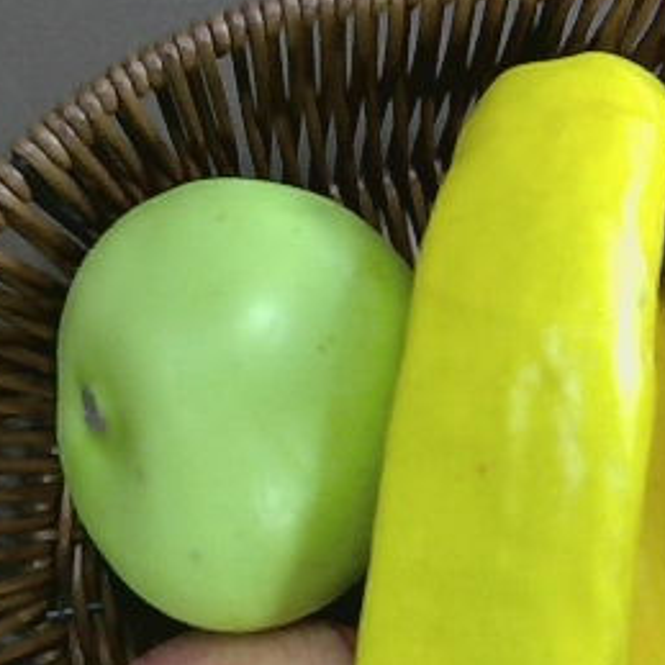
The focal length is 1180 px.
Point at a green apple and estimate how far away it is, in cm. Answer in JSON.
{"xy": [234, 314], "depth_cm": 18.1}
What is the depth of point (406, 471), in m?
0.166
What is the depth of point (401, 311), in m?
0.187
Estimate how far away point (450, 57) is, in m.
0.221
